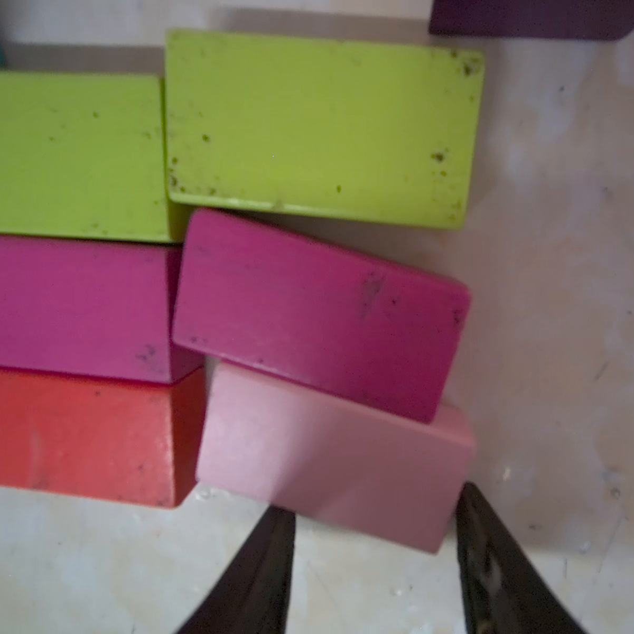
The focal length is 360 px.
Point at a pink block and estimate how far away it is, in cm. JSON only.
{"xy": [334, 455], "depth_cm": 8.0}
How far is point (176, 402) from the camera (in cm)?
8.3
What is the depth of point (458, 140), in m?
0.07
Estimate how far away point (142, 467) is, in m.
0.09
